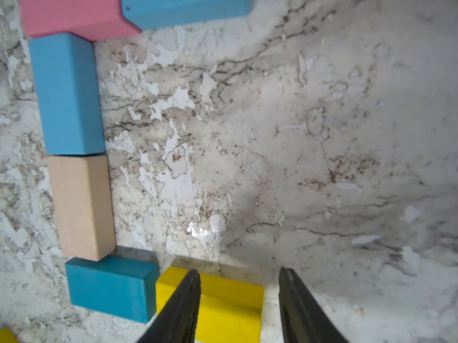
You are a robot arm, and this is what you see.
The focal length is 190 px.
In the gripper's frame, what is the left/right and up/down move toward the yellow block at pixel <227, 311>? Give it in mm. Return JSON. Use signs: + is right and down. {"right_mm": -5, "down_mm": 16}
